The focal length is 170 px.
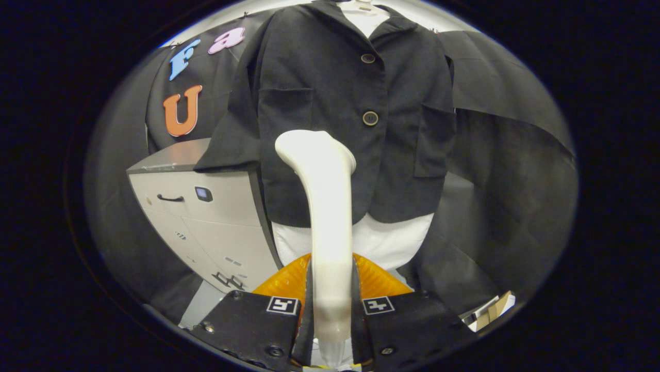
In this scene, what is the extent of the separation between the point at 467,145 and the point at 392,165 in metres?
0.680

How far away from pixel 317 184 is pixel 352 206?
0.120m

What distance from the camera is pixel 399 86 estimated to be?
0.193 meters

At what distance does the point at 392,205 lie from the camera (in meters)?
0.256

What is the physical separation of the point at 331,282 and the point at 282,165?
0.174m

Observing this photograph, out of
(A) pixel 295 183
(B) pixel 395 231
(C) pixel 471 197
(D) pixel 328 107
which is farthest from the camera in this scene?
(C) pixel 471 197

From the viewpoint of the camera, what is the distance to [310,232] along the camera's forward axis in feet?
0.847

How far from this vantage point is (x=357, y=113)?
0.679ft

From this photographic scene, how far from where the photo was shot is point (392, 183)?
0.801ft

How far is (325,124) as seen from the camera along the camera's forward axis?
0.208 meters

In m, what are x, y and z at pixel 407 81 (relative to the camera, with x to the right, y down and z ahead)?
(0.116, -0.194, 0.190)

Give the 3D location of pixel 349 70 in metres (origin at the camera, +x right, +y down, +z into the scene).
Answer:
(0.021, -0.196, 0.179)

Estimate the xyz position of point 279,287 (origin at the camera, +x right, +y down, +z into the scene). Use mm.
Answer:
(-34, 70, 81)

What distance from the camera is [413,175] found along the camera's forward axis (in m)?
0.243

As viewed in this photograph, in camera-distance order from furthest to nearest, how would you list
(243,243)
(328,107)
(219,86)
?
(219,86), (243,243), (328,107)

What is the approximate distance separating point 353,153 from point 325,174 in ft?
0.341

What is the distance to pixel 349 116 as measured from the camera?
0.681 ft

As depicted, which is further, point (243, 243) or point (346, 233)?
point (243, 243)

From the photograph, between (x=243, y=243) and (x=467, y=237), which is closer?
(x=243, y=243)

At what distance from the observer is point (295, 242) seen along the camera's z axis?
10.38 inches

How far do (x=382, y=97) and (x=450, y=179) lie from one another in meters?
0.753

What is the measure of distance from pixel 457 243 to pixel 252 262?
947mm

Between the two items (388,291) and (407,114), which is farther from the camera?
(407,114)
